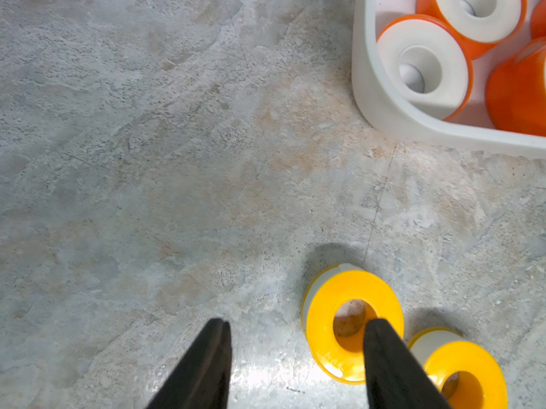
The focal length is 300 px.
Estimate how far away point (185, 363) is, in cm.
7.4
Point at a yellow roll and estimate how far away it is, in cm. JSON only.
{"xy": [343, 284], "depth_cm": 18.3}
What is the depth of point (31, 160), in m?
0.187
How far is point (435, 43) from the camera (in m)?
0.206
